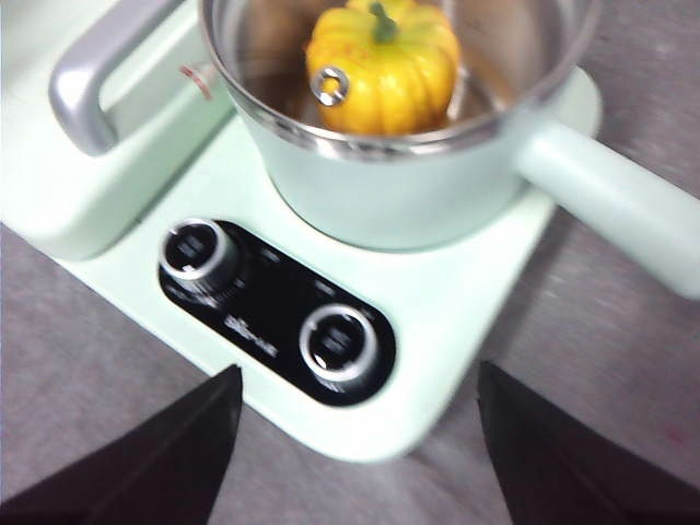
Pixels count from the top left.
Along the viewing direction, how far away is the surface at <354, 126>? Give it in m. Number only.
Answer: 0.236
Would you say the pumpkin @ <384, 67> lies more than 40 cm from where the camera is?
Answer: no
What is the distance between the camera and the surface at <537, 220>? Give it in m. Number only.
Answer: 0.251
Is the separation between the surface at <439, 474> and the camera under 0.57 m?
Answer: yes
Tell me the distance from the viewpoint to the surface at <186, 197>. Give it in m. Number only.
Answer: 0.275
